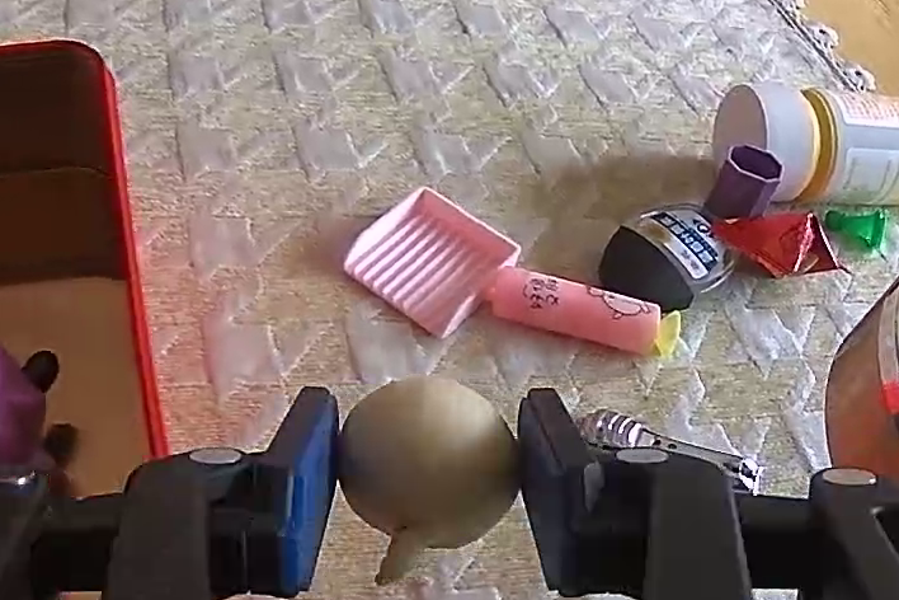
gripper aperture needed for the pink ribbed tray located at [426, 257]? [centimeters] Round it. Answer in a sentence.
The width of the pink ribbed tray located at [426, 257] is 4 cm.
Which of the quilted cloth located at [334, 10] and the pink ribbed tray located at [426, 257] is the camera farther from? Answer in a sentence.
As for the quilted cloth located at [334, 10] and the pink ribbed tray located at [426, 257], the farther away is the quilted cloth.
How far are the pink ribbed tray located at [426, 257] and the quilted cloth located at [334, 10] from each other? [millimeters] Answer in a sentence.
The quilted cloth located at [334, 10] lies at a distance from the pink ribbed tray located at [426, 257] of about 149 mm.
